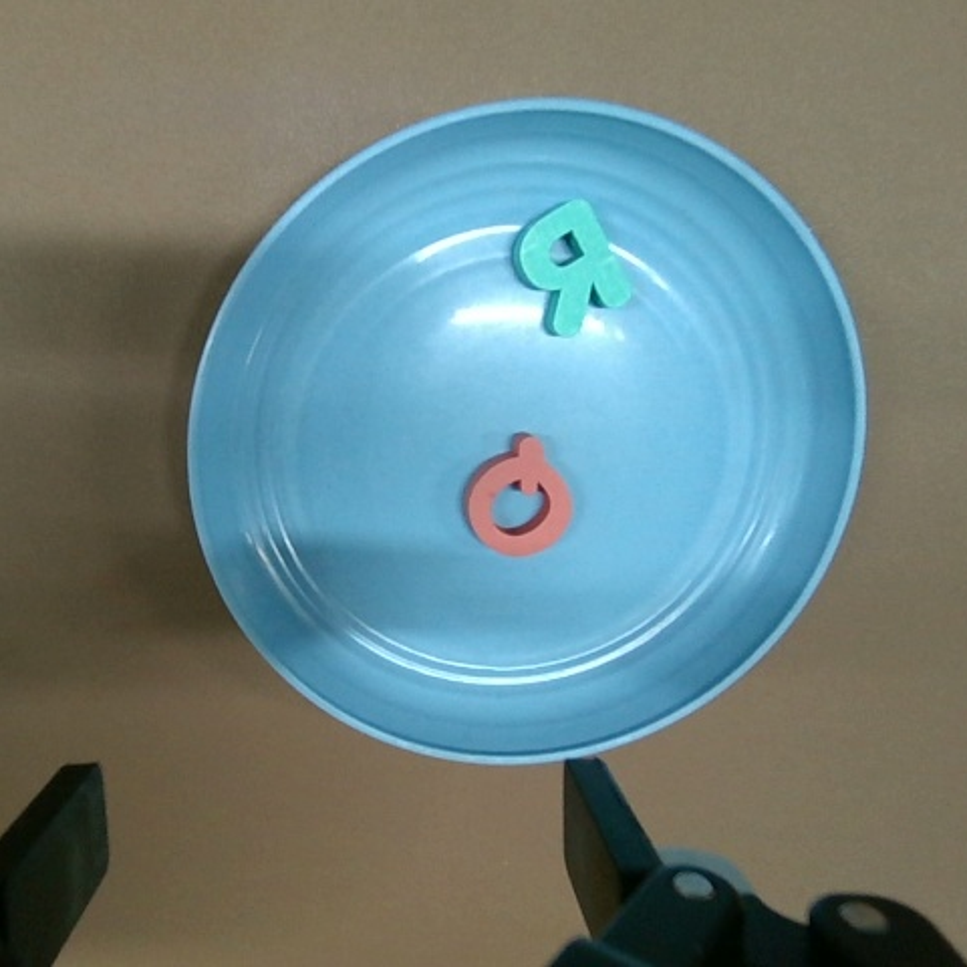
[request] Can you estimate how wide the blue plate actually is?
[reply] Approximately 19.3 cm.
